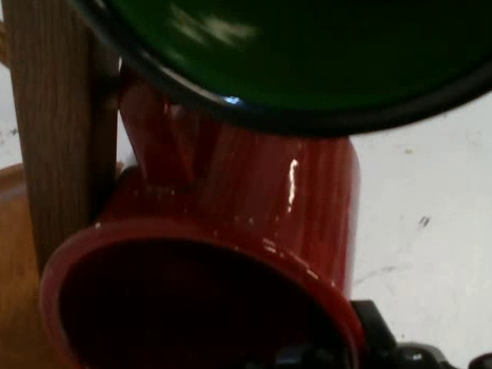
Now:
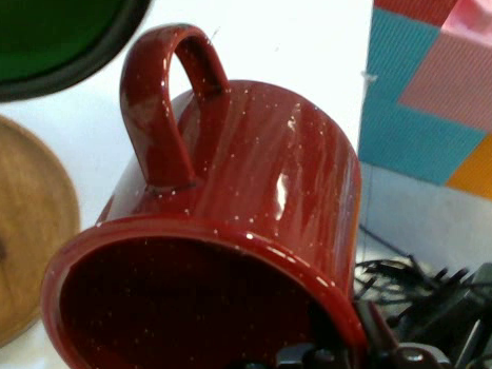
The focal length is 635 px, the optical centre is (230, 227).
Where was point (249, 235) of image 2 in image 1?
moved
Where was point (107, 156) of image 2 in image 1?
hidden
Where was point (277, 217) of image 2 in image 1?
moved
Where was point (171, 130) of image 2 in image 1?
moved
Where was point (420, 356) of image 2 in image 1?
on the gripper
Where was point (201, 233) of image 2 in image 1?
moved
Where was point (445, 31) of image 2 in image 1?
out of view
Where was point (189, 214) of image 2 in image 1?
moved
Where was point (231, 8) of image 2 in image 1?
hidden
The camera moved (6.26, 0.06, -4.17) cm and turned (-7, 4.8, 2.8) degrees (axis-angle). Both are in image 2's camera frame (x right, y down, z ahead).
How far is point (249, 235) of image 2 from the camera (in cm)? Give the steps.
Same point in image 1: it moved, so can't triangulate
Estimated depth ~ 14.4 cm
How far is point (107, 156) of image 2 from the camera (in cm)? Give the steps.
Same point in image 1: hidden, so can't triangulate
Estimated depth ~ 37.4 cm
